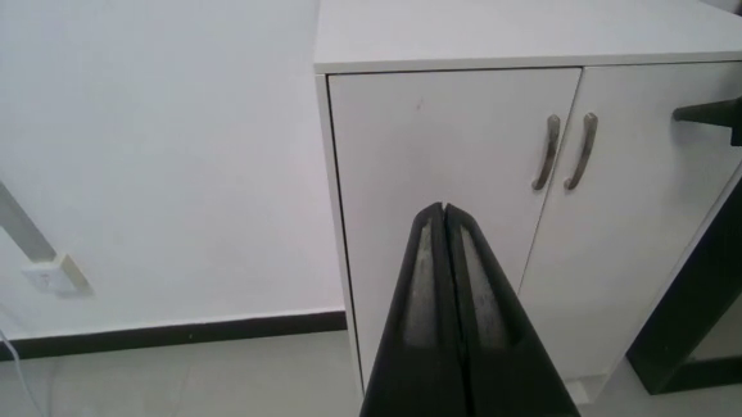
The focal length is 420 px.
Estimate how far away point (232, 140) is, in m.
0.599
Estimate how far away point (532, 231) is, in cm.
45.8
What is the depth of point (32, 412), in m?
0.783
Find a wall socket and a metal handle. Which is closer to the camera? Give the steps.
Wall socket: at (55, 276), depth ~ 69.7 cm
Metal handle: at (592, 121), depth ~ 36.8 cm
Depths: 36.8 < 69.7
Closer: metal handle
